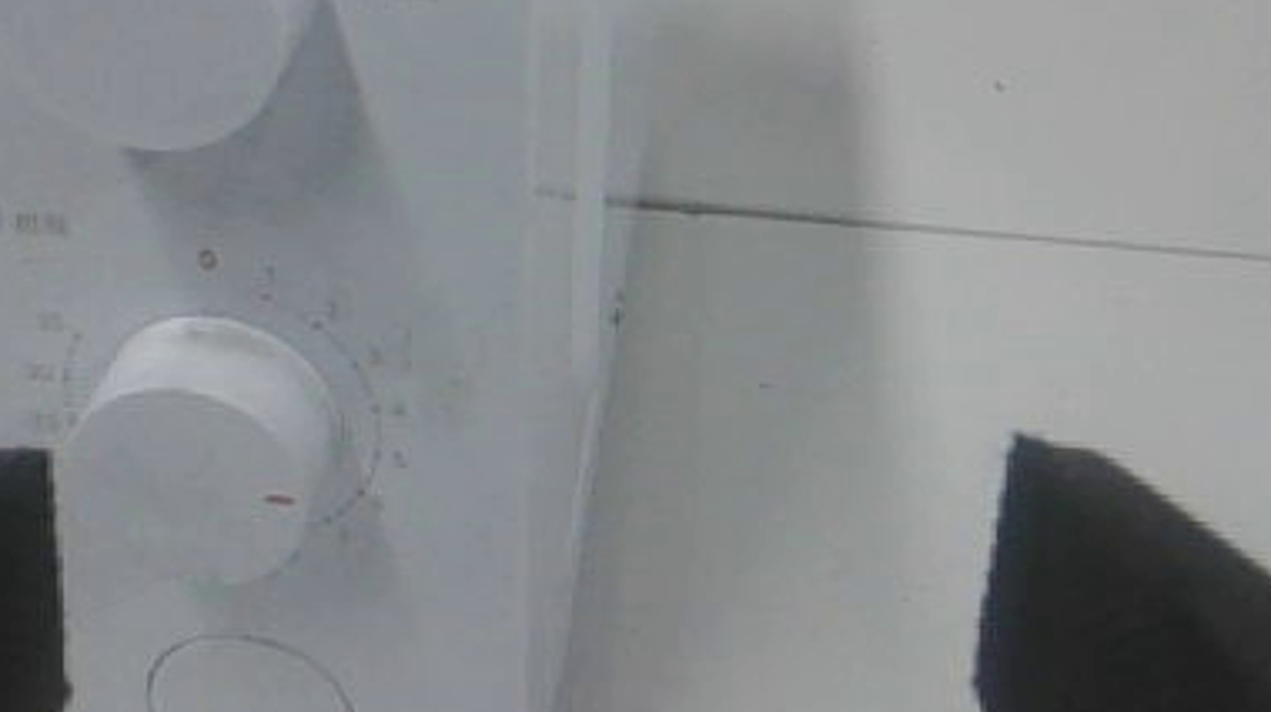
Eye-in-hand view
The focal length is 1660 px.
Width-wise, the dial @ (202,449) comes in at 35 mm.
